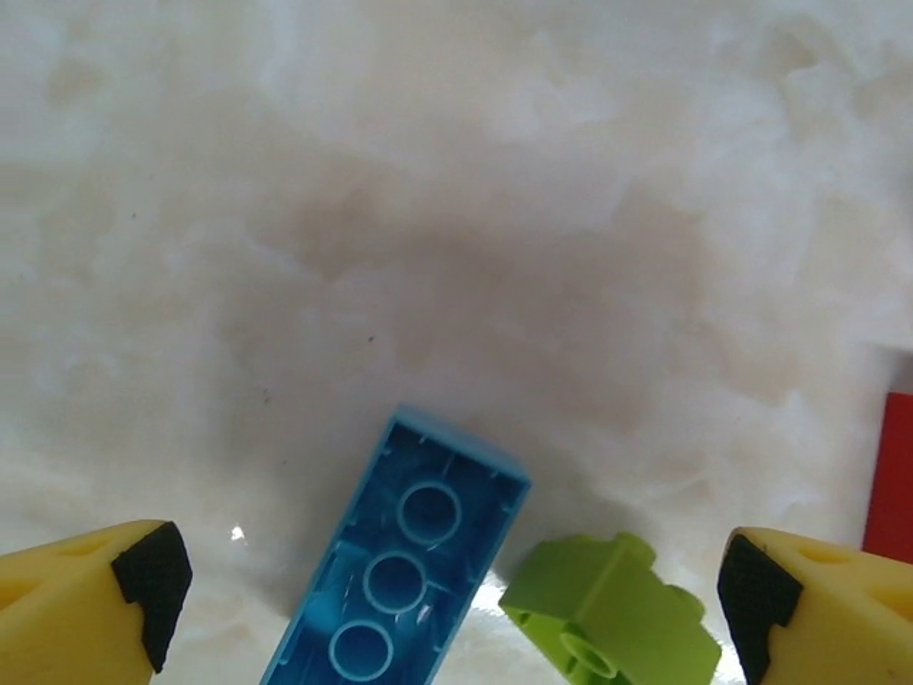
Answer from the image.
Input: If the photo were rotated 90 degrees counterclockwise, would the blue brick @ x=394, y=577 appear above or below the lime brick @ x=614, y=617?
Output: below
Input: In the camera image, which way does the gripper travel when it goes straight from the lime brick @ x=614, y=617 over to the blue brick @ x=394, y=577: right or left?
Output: left
